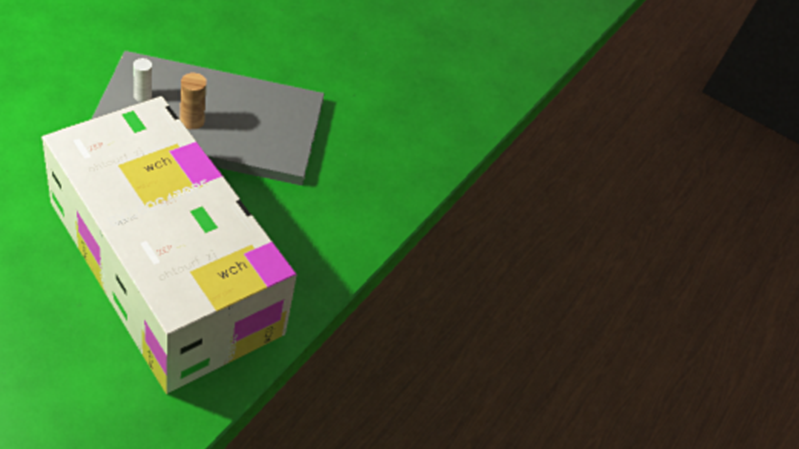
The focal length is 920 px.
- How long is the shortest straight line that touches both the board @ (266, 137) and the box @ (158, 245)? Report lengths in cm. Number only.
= 0.7
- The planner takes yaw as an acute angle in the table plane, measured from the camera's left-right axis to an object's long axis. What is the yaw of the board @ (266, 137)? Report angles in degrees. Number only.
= 6
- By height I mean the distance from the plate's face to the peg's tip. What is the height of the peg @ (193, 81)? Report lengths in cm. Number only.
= 4.7
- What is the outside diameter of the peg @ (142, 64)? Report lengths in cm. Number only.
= 1.6
